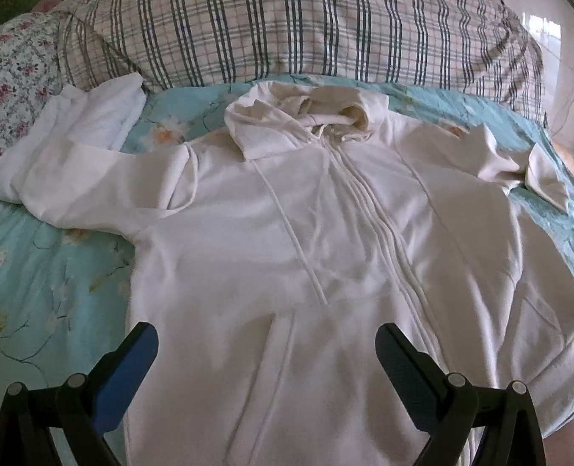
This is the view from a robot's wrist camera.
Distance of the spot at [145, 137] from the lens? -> Around 436 millimetres.
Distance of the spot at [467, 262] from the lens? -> Around 250 millimetres.
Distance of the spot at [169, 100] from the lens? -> Around 496 millimetres.
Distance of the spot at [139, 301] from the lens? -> Around 226 millimetres.
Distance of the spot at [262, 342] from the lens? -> Around 207 millimetres.
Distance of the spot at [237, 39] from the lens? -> Around 448 millimetres.
